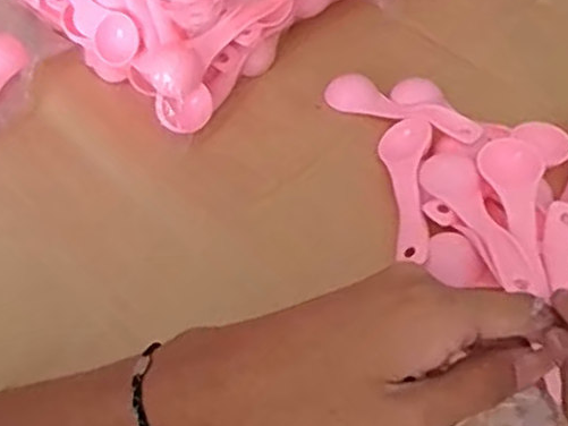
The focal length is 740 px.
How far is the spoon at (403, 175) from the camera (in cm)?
45.8
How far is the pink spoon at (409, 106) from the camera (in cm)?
50.1
